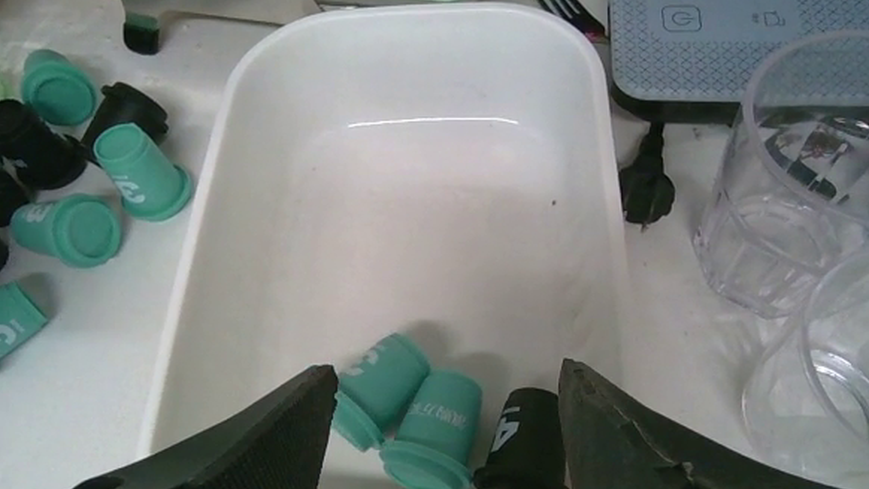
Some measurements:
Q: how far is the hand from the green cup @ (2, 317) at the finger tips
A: My estimate: 0.229 meters.
